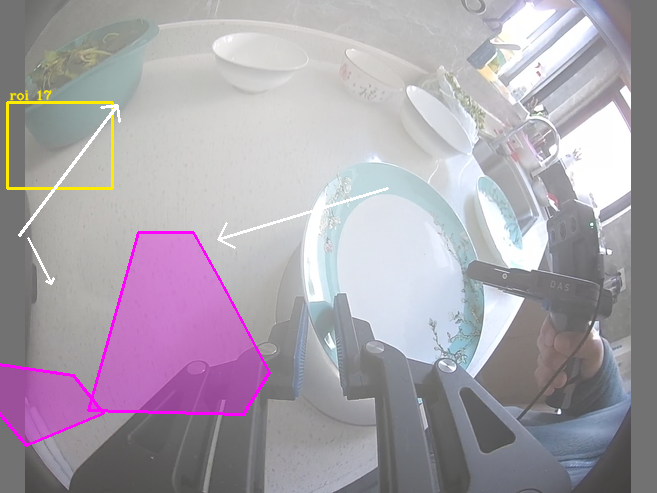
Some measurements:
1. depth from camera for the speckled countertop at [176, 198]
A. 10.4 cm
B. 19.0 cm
B.
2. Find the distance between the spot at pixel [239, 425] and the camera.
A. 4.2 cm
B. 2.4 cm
A.
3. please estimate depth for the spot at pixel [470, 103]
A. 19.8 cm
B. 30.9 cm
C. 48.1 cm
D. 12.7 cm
C.
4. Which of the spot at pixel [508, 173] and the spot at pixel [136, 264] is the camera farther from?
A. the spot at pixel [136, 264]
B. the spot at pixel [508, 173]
B.
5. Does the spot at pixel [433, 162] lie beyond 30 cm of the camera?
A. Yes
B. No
A.
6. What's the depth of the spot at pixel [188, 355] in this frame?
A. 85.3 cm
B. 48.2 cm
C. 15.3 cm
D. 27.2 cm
C.
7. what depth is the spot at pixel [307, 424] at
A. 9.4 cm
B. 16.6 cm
B.
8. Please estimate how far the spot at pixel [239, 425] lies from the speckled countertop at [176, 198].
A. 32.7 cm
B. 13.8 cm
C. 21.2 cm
C.
